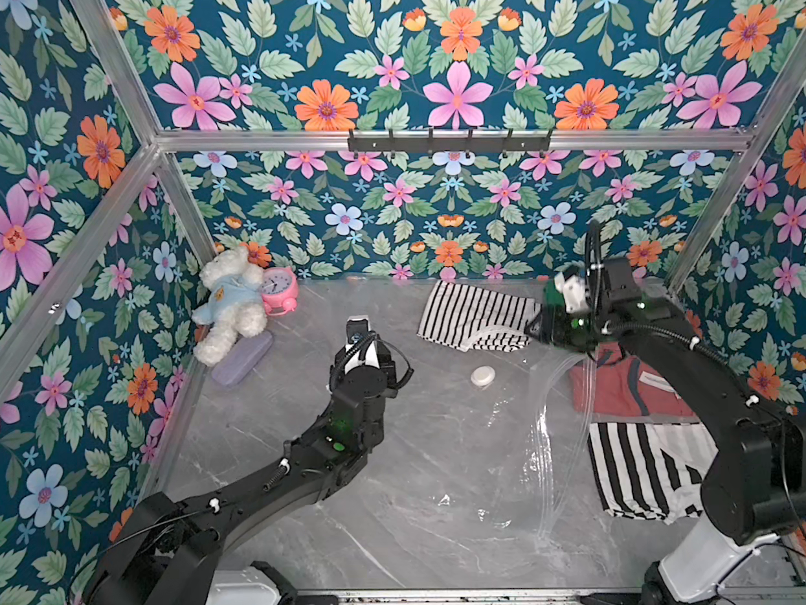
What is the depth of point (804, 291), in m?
0.859
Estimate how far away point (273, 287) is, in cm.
118.2
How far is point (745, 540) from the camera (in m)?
0.479
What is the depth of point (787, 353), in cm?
90.1
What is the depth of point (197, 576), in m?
0.415
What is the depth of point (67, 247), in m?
0.738
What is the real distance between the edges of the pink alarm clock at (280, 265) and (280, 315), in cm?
13.7
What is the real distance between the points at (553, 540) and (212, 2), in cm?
106.8
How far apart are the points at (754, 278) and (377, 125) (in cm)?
83.2
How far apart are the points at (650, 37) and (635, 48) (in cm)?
2.7
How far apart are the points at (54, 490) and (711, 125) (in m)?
1.329
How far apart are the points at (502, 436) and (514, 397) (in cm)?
8.3
